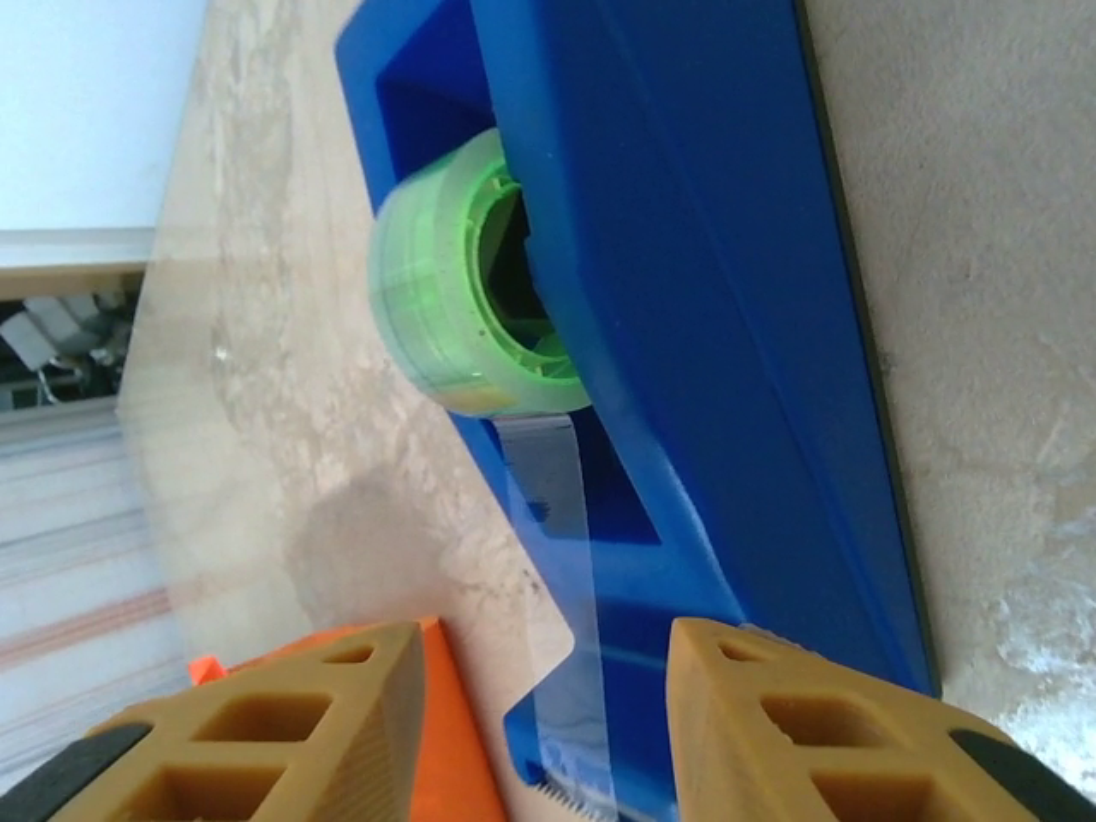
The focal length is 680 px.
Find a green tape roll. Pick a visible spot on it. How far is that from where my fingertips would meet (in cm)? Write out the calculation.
Where the fingertips would meet: at (549, 650), depth: about 9.4 cm
Green tape roll: at (466, 329), depth: about 9.2 cm
Ahead = object depth - fingertip depth = 9.2 - 9.4 = -0.2 cm
Right of the fingertips: about -1.1 cm
Down from the fingertips: about -4.4 cm
Straight-line distance = sqrt(ahead^2 + right^2 + down^2) = sqrt((-0.2)^2 + (-1.1)^2 + (-4.4)^2) = 4.5 cm
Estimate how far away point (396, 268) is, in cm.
9.5
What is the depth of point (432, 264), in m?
0.09
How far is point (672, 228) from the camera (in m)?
0.10
